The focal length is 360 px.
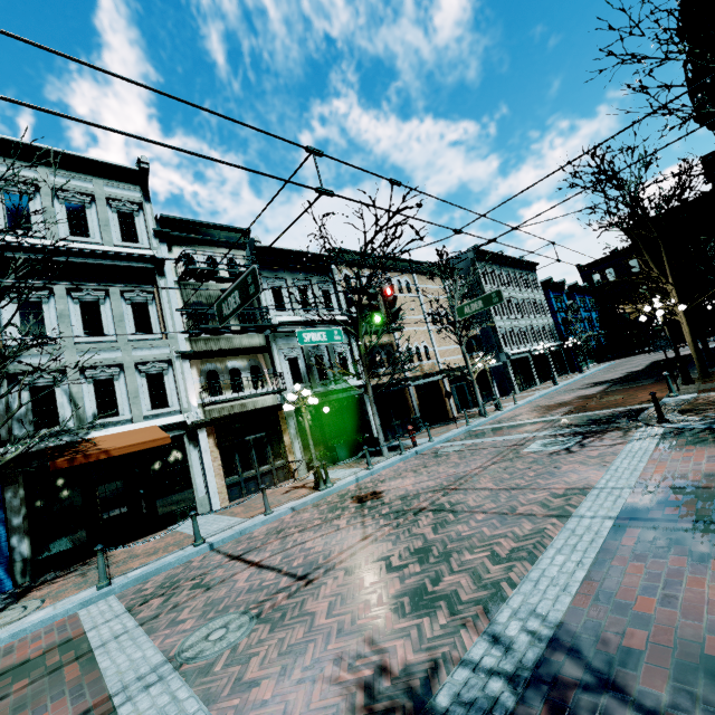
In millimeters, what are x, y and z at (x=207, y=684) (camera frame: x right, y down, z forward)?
(-1662, 3615, 3955)

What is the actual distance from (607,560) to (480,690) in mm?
2415

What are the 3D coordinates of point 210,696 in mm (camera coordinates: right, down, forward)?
(-1541, 3557, 3750)

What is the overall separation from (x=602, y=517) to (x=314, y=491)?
872cm

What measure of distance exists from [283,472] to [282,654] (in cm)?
1207

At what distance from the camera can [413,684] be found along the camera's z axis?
323cm

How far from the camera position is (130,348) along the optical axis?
43.1ft

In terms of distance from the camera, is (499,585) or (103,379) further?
(103,379)

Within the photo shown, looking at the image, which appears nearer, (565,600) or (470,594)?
(565,600)

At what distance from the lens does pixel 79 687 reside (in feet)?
14.7

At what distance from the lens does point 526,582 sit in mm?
4281

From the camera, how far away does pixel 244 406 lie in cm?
1565

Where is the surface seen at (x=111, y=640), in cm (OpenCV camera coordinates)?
(-380, 437, 551)

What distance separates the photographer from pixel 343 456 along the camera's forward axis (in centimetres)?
1725

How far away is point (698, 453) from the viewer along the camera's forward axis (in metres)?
6.99

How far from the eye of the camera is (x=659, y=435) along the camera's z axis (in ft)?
28.9

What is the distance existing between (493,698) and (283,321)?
1579 cm

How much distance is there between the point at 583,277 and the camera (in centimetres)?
5700

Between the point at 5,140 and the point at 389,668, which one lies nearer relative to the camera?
the point at 389,668

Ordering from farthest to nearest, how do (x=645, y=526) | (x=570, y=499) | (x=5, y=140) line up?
(x=5, y=140) > (x=570, y=499) > (x=645, y=526)

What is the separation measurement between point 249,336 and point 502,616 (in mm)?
14961

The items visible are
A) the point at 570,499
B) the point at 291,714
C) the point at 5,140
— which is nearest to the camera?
the point at 291,714

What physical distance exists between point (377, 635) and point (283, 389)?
12.2 meters
